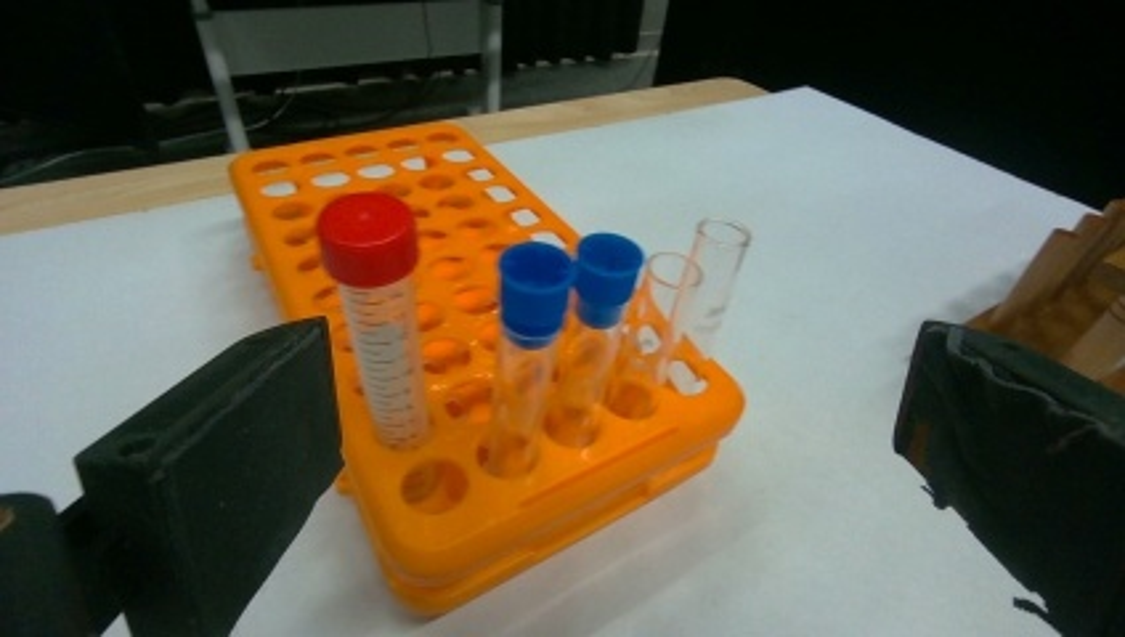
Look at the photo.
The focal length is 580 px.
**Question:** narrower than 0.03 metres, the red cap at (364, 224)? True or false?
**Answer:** True

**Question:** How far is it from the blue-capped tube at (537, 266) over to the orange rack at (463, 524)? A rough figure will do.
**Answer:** Roughly 0.07 metres

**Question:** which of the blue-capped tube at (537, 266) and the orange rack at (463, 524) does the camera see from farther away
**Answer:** The orange rack

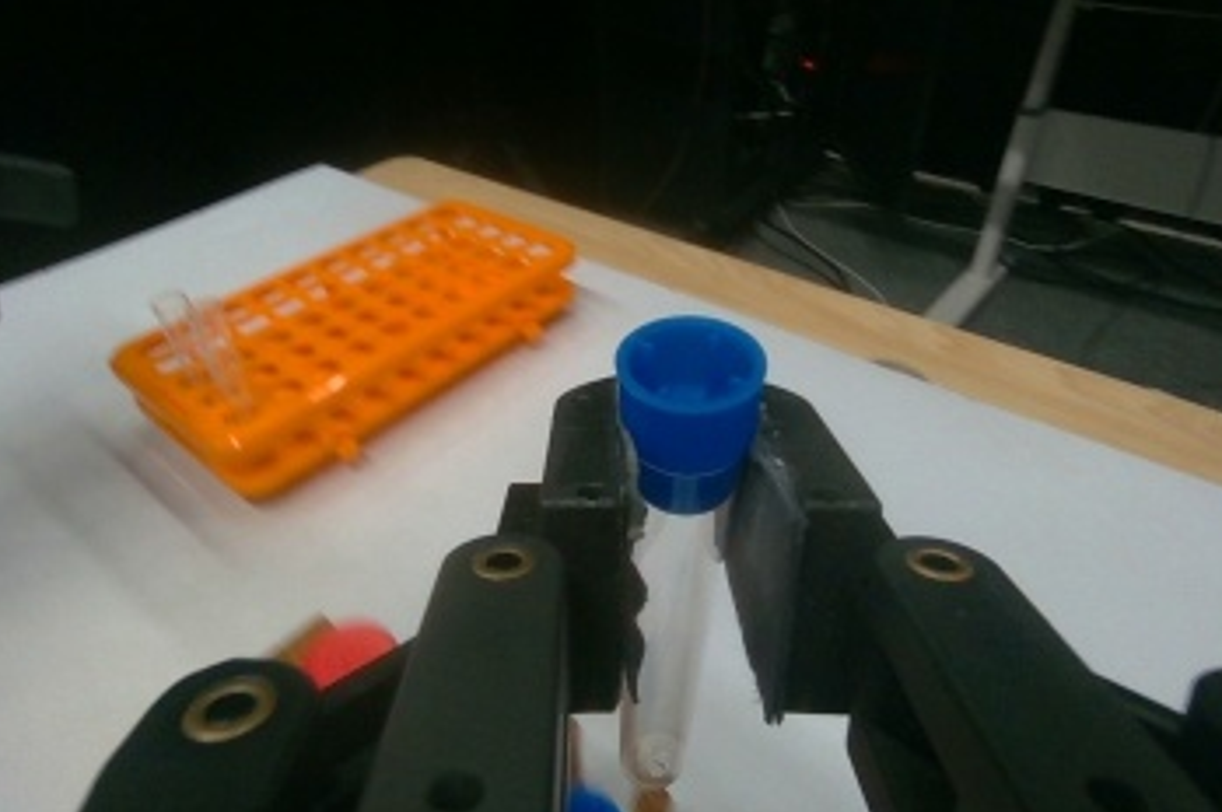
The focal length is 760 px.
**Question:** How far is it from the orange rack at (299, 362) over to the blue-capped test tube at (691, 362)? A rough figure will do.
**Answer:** Roughly 0.35 metres

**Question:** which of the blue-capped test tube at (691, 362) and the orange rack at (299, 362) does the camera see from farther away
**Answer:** The orange rack

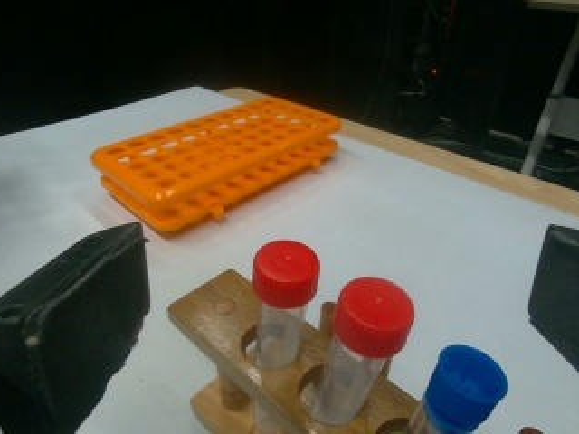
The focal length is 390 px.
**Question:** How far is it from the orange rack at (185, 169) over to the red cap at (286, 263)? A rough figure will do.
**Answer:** Roughly 0.26 metres

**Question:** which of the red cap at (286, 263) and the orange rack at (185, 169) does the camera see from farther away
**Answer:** The orange rack

